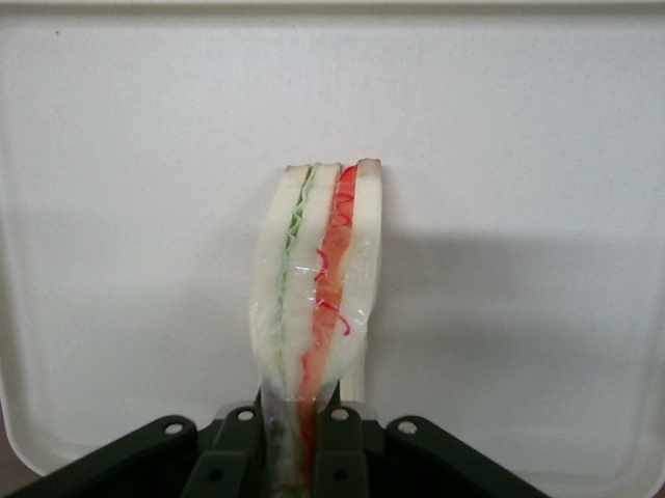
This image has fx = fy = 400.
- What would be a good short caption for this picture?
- Gripper holding a wrapped sandwich
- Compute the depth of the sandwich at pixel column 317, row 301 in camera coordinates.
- 13.7 cm.
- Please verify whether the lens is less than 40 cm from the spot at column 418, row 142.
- Yes.
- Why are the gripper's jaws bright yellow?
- The gripper's jaws are actually black, not yellow.
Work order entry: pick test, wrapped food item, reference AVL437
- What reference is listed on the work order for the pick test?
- AVL437
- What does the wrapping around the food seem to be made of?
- It seems to be made of clear plastic film.
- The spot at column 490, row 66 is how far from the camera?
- 19.2 cm.
